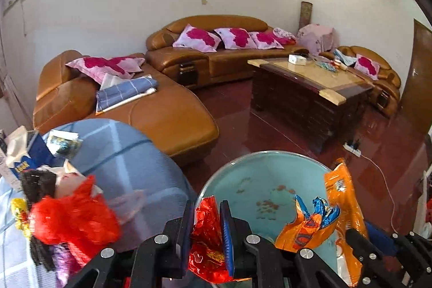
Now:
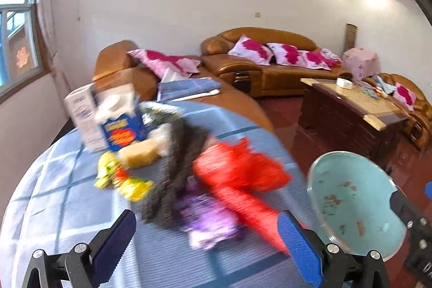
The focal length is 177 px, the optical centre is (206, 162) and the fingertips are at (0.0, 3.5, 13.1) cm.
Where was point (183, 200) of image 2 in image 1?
[50, 246]
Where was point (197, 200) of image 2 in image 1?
[57, 247]
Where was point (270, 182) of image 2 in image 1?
[96, 234]
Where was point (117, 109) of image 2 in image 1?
[17, 153]
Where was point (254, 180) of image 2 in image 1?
[79, 234]
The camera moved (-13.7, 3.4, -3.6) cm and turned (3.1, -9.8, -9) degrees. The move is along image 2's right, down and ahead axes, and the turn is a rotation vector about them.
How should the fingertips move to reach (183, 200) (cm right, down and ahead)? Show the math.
In image 1: (50, 246)
Lens distortion: too large to triangulate
Depth by eye ≈ 17.9 cm
Right of the camera = (x - centre x) × depth / focal length = (183 - 206) × 17.9 / 177 = -2.3 cm
Down from the camera = (y - centre y) × depth / focal length = (200 - 162) × 17.9 / 177 = 3.8 cm
Offset = (right, down, depth) - fingertips = (-2.3, 3.8, 17.9) - (0.0, 3.5, 13.1) = (-2.3, 0.3, 4.8) cm
Would closing now pinch that exact spot? no
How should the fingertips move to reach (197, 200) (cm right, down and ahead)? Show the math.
In image 1: (57, 247)
Lens distortion: too large to triangulate
Depth by eye ≈ 17.3 cm
Right of the camera = (x - centre x) × depth / focal length = (197 - 206) × 17.3 / 177 = -0.9 cm
Down from the camera = (y - centre y) × depth / focal length = (200 - 162) × 17.3 / 177 = 3.7 cm
Offset = (right, down, depth) - fingertips = (-0.9, 3.7, 17.3) - (0.0, 3.5, 13.1) = (-0.9, 0.2, 4.2) cm
Would closing now pinch that exact spot? no
